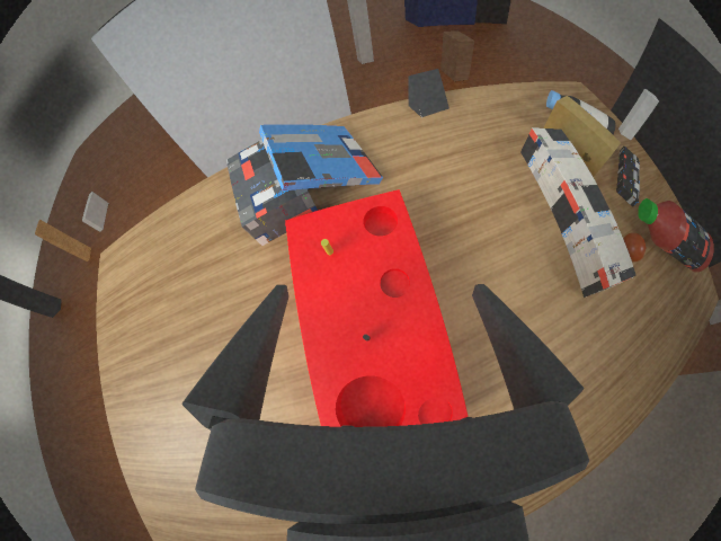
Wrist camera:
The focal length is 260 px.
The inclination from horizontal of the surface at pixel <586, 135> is 89 deg.
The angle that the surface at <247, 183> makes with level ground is 0 deg.
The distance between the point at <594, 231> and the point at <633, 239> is 86 millimeters.
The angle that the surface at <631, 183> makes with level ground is 0 deg.
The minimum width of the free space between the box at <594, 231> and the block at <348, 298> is 161 millimeters.
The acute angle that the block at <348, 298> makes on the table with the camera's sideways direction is 77 deg.
